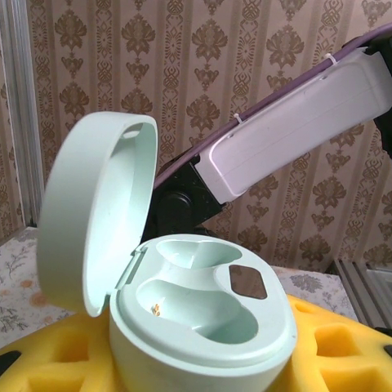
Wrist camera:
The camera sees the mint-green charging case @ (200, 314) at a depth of 2.9 inches.
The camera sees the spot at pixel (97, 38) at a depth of 24.9 inches.
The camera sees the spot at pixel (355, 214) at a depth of 26.5 inches.
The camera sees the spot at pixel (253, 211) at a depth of 27.8 inches.
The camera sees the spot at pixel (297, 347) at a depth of 2.6 inches.
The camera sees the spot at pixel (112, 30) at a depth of 24.5 inches.
